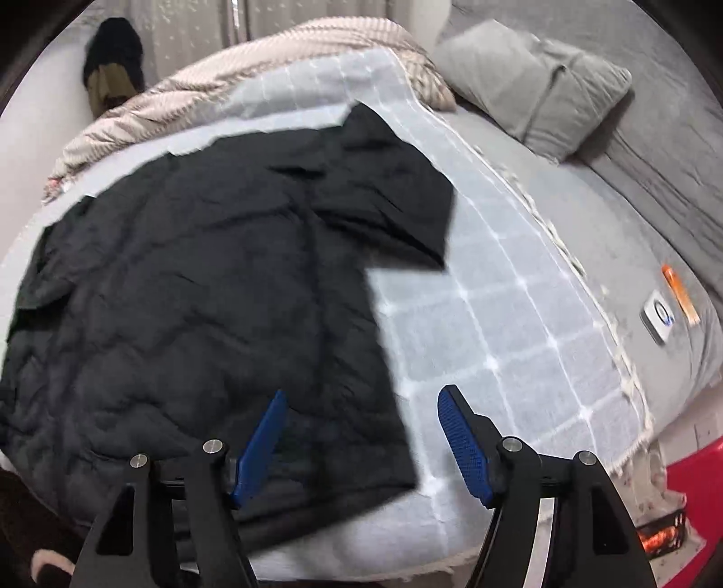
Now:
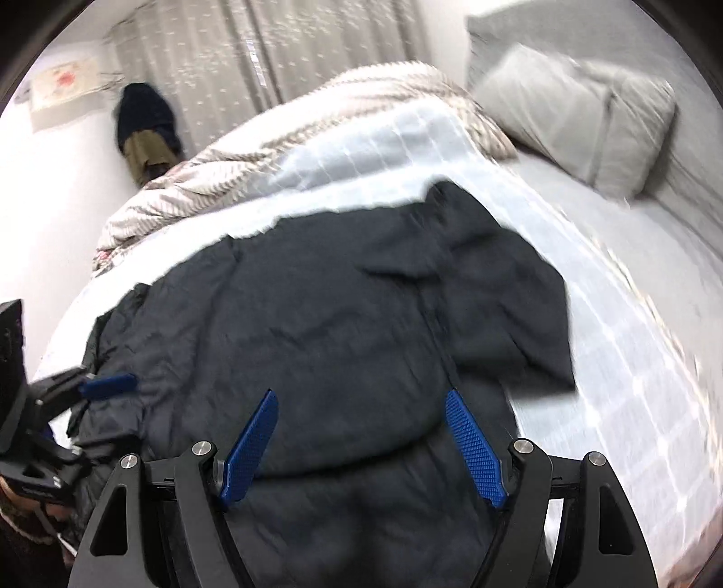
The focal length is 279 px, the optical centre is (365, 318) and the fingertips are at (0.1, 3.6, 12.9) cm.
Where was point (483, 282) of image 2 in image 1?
[364, 171]
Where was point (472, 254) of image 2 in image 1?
[362, 154]
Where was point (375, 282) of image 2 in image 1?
[277, 175]
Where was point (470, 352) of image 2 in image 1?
[333, 210]
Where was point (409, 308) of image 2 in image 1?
[297, 190]
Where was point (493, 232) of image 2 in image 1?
[388, 141]
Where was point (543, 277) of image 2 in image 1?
[427, 177]
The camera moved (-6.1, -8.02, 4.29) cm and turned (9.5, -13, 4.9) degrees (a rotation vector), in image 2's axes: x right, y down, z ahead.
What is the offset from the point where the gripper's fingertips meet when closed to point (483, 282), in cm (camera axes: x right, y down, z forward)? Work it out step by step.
Match in image 1: (364, 171)
Lens distortion: too large to triangulate
Estimated depth ≈ 24.7 cm
Right of the camera ≈ 11.3 cm
Down from the camera ≈ -3.4 cm
Offset = (right, down, depth) - fingertips = (11.3, -3.4, 24.7) - (0.1, 3.6, 12.9) = (11.2, -7.0, 11.8) cm
Between the fingers? no
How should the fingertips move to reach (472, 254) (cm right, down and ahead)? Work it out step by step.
Match in image 1: (362, 154)
Lens distortion: too large to triangulate
Estimated depth ≈ 27.4 cm
Right of the camera ≈ 11.4 cm
Down from the camera ≈ -6.7 cm
Offset = (right, down, depth) - fingertips = (11.4, -6.7, 27.4) - (0.1, 3.6, 12.9) = (11.3, -10.3, 14.5) cm
Between the fingers? no
